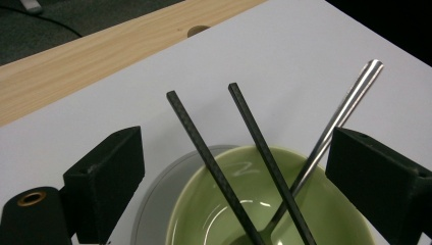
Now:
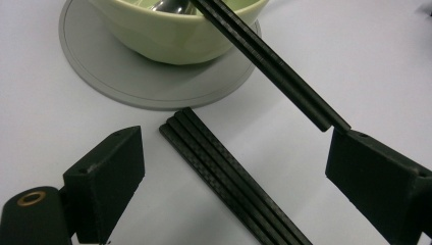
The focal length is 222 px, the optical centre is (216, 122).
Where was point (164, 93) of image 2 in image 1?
out of view
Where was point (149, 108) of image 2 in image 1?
out of view
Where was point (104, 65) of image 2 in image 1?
out of view
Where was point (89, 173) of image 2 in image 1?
on the gripper
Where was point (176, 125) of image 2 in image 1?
out of view
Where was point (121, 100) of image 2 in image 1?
out of view
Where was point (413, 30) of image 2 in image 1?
out of view
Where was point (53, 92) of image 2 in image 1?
out of view
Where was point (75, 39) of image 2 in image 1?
out of view
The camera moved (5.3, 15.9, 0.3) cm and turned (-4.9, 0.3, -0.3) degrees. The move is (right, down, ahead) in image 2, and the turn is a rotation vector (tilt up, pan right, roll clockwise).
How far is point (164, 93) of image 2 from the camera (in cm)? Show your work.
Same point in image 1: out of view, so can't triangulate
Depth ≈ 15.4 cm
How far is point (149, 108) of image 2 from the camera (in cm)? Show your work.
Same point in image 1: out of view, so can't triangulate
Depth ≈ 15.0 cm
